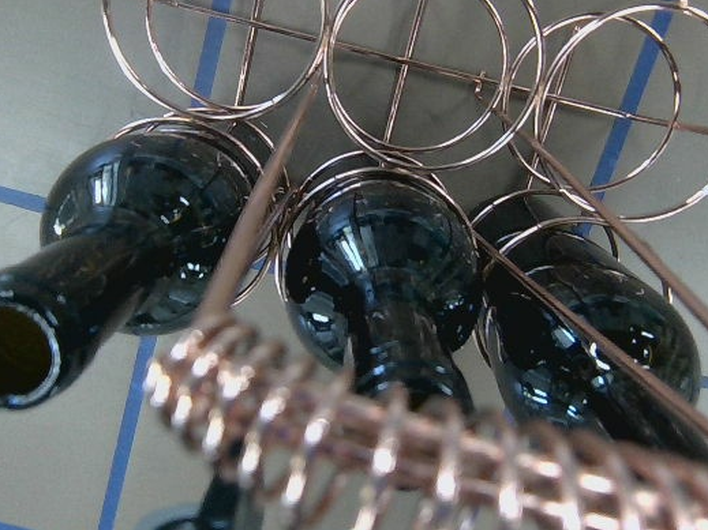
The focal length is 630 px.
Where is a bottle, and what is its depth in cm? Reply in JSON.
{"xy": [142, 211], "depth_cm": 19.0}
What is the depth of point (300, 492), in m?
0.135
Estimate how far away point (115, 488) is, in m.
0.429
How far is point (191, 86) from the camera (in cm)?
36.1
